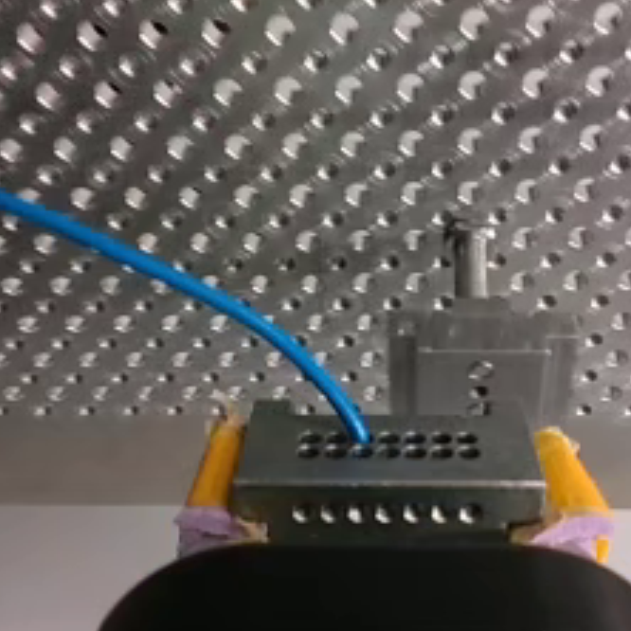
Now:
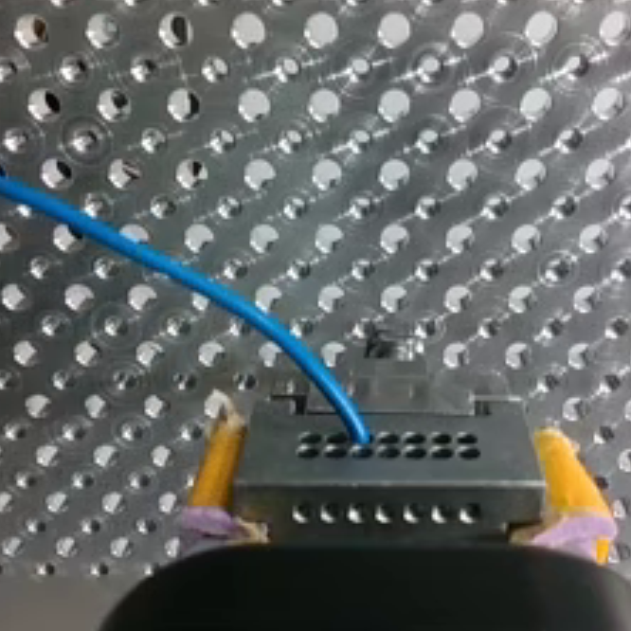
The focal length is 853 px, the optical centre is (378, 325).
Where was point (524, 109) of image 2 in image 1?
[596, 24]
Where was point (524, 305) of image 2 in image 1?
[588, 195]
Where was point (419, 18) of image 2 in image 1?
out of view
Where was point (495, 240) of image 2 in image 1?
[564, 140]
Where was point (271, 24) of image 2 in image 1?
out of view
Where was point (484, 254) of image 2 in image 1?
[553, 153]
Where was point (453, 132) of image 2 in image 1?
[528, 47]
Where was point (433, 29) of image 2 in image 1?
out of view
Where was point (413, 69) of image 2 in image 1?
out of view
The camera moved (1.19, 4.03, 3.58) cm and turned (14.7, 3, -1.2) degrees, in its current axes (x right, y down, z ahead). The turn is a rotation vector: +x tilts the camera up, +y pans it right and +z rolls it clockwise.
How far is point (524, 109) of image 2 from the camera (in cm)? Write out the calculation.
Match in image 1: (596, 24)
Lens distortion: small
With the camera's turn undone = (596, 24) rotated by (-14.7, -3, 1.2) degrees = (542, 260)
Disparity in y = 260 - 109 = 151 px
Pixels from centre = 260 - 325 = -65 px
Depth = (focal length * move down - pixels from centre * move ahead) / disparity = (853 * 4.03 - (-65) * 3.58) / 151 = (3437.59 - (-232.7)) / 151 = 3670.29 / 151 = 24.3 cm
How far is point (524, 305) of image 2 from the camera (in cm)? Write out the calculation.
Match in image 1: (588, 195)
Lens distortion: small
With the camera's turn undone = (588, 195) rotated by (-14.7, -3, 1.2) degrees = (540, 419)
Disparity in y = 419 - 305 = 114 px
Pixels from centre = 419 - 325 = 94 px
Depth = (focal length * move down - pixels from centre * move ahead) / disparity = (853 * 4.03 - 94 * 3.58) / 114 = (3437.59 - 336.52) / 114 = 3101.07 / 114 = 27.2 cm
